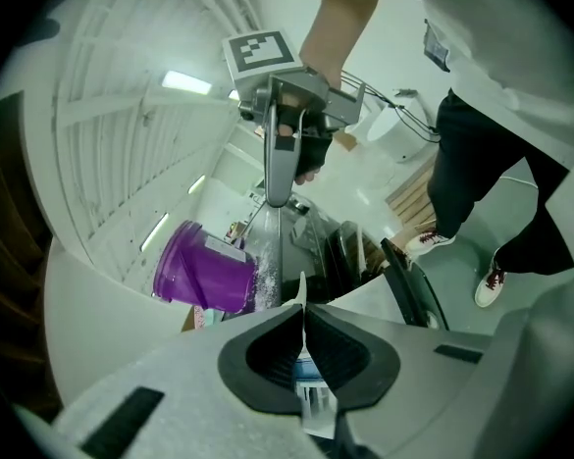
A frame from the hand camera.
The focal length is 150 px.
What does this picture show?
It shows a wide-angle gripper view of a bright indoor workspace, with a person holding a handheld device near a purple bucket.

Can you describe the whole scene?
A fisheye view looks out past a gripper's dark jaws into a bright room with a white, ridged ceiling and strip lights. A purple bucket is on the left, and a hand holds a grey and black device with a black-and-white square marker on it. On the right, someone in dark trousers and a white top is standing on a pale floor.

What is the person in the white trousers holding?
The trousers are dark, not white; a grey and black handheld device is being held.

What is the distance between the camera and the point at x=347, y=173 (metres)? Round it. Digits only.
2.11

